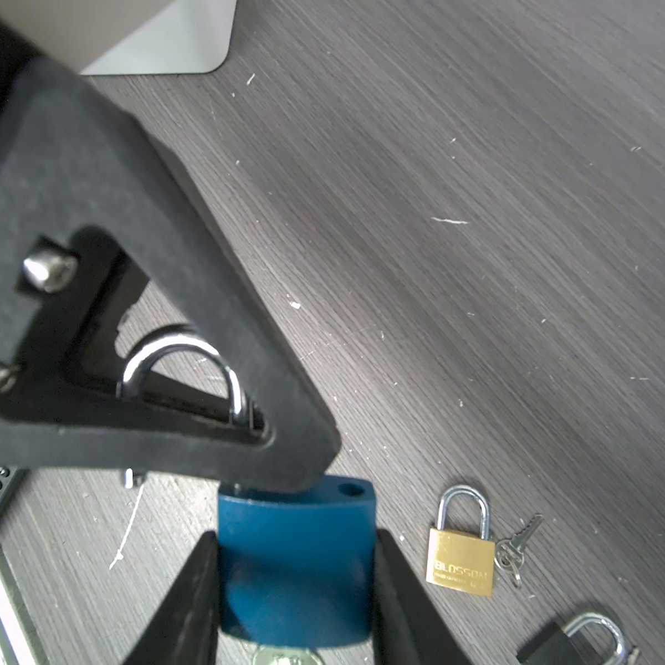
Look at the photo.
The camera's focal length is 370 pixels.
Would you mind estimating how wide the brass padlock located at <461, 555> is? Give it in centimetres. 3.5 cm
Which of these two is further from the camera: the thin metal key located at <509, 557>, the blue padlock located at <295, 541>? the thin metal key
